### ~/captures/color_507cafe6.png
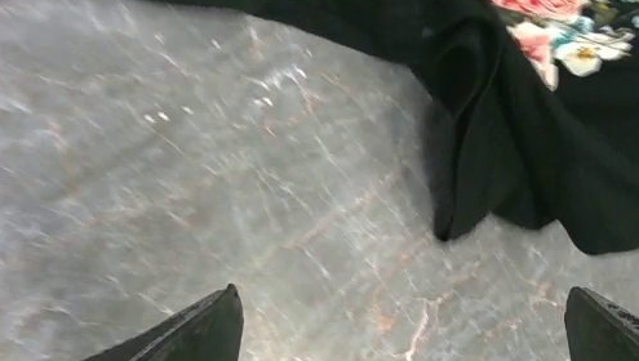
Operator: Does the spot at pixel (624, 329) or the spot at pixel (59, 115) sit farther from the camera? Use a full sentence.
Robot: Given the spot at pixel (624, 329) and the spot at pixel (59, 115), the farther one from the lens is the spot at pixel (59, 115).
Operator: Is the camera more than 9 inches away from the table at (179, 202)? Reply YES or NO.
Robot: YES
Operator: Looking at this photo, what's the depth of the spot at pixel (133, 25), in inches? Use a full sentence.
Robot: In this image, the depth of the spot at pixel (133, 25) is roughly 12.8 inches.
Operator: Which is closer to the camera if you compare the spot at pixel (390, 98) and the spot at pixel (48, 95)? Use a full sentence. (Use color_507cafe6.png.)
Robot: Between the spot at pixel (390, 98) and the spot at pixel (48, 95), the one more in the foreground is the spot at pixel (48, 95).
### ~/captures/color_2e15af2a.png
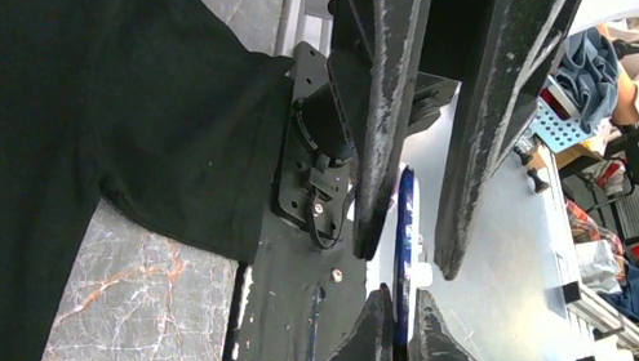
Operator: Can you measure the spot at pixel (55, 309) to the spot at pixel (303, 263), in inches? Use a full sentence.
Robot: The direct distance between the spot at pixel (55, 309) and the spot at pixel (303, 263) works out to 7.0 inches.
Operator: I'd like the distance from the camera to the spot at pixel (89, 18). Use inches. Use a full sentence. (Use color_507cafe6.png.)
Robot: The estimated depth of the spot at pixel (89, 18) from the camera is 12.5 inches.
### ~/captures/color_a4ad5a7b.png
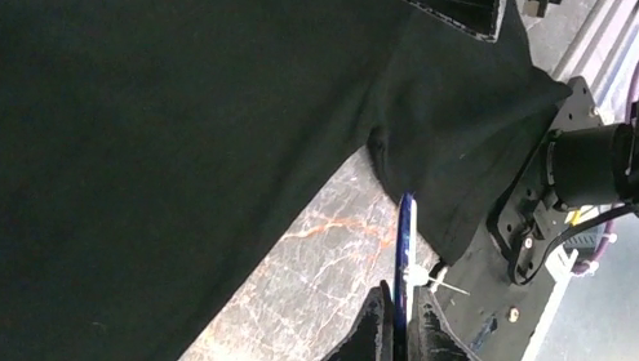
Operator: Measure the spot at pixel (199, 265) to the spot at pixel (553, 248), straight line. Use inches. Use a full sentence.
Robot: The Euclidean distance from the spot at pixel (199, 265) to the spot at pixel (553, 248) measures 11.7 inches.
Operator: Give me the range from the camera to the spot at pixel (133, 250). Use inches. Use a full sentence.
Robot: From the lens, the spot at pixel (133, 250) is about 9.5 inches away.
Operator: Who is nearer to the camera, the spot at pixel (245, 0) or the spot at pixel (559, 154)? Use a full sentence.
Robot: Weighing the spot at pixel (245, 0) against the spot at pixel (559, 154) for camera distance, the nearer is the spot at pixel (245, 0).
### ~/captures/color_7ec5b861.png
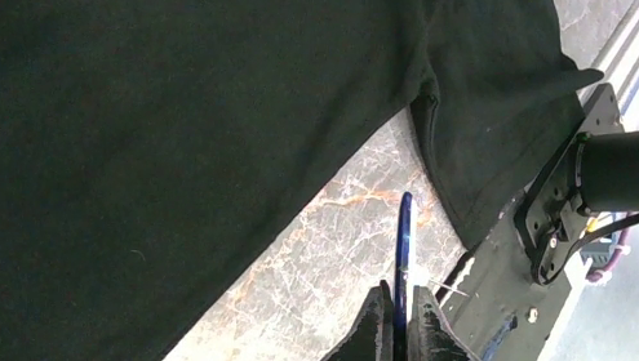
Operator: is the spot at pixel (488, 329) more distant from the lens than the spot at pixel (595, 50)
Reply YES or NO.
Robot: NO
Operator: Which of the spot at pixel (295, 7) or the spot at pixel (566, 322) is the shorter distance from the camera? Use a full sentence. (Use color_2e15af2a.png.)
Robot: The nearer to the camera, of the spot at pixel (295, 7) and the spot at pixel (566, 322), is the spot at pixel (295, 7).
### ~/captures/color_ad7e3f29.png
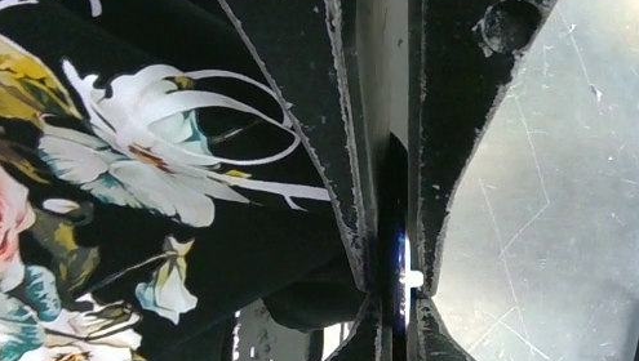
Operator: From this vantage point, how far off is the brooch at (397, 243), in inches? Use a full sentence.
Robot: From where the picture was taken, the brooch at (397, 243) is about 4.8 inches away.
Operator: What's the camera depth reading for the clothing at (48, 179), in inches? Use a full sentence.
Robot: The clothing at (48, 179) sits 8.8 inches from the camera.
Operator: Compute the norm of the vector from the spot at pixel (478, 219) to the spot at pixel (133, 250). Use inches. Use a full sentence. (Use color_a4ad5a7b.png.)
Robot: Going straight from the spot at pixel (478, 219) to the spot at pixel (133, 250) covers 9.1 inches.
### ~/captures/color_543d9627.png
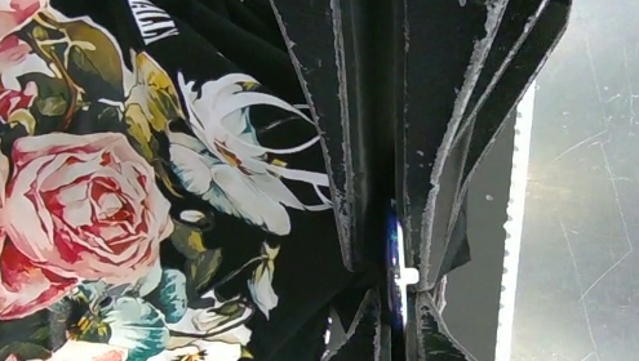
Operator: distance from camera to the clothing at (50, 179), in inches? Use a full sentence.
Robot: In camera coordinates, the clothing at (50, 179) has a depth of 9.1 inches.
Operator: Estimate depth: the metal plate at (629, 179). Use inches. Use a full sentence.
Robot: Seen from the camera, the metal plate at (629, 179) lies at a depth of 15.1 inches.
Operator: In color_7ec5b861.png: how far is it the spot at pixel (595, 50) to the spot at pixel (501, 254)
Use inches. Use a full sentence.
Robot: The distance from the spot at pixel (595, 50) to the spot at pixel (501, 254) is 9.3 inches.
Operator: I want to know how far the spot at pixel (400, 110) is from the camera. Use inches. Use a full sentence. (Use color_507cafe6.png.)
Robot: The spot at pixel (400, 110) appears at a camera distance of 15.1 inches.
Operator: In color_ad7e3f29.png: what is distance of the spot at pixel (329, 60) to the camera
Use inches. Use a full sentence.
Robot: The camera is separated from the spot at pixel (329, 60) by 3.4 inches.
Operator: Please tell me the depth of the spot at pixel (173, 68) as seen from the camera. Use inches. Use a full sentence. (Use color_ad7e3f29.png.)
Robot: The camera is separated from the spot at pixel (173, 68) by 9.1 inches.
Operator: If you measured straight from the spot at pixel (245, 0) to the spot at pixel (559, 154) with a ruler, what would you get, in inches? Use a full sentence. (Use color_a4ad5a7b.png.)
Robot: The spot at pixel (559, 154) lies at a distance from the spot at pixel (245, 0) of about 10.4 inches.
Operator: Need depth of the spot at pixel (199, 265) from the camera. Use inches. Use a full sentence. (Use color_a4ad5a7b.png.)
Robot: Relative to the camera, the spot at pixel (199, 265) sits at a depth of 10.1 inches.
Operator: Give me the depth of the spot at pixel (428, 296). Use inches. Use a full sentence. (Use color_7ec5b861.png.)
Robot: The z-distance from the camera to the spot at pixel (428, 296) is 5.2 inches.
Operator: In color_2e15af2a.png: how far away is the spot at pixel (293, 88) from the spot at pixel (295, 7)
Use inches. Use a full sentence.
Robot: Going straight from the spot at pixel (295, 7) to the spot at pixel (293, 88) covers 4.9 inches.
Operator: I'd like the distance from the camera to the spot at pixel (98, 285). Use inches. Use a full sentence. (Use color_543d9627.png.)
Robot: The spot at pixel (98, 285) is at a depth of 9.2 inches.
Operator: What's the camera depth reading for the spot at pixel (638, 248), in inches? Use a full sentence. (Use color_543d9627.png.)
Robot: The spot at pixel (638, 248) sits 15.2 inches from the camera.
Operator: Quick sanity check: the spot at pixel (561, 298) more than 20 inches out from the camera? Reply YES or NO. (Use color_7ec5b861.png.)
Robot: NO
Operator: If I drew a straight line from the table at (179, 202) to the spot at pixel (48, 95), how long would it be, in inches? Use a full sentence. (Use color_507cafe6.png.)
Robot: The segment joining the table at (179, 202) and the spot at pixel (48, 95) has a length of 3.1 inches.
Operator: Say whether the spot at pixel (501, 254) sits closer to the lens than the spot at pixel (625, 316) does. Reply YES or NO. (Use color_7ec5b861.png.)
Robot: YES
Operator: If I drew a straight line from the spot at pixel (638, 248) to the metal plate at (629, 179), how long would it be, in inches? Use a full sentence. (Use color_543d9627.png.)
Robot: Taking depth into account, the spot at pixel (638, 248) and the metal plate at (629, 179) are 2.1 inches apart.
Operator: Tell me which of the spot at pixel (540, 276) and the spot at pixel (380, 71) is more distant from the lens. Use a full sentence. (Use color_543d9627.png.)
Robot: Comparing how far the spot at pixel (540, 276) and the spot at pixel (380, 71) are from the camera, the farther is the spot at pixel (540, 276).
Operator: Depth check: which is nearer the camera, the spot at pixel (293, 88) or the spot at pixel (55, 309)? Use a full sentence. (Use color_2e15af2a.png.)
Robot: Between the spot at pixel (293, 88) and the spot at pixel (55, 309), the one more in the foreground is the spot at pixel (55, 309).
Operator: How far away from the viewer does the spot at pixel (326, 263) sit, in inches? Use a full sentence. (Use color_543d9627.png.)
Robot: The distance between the lens and the spot at pixel (326, 263) is 10.2 inches.
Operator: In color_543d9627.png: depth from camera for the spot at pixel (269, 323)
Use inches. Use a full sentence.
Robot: The spot at pixel (269, 323) appears at a camera distance of 9.9 inches.
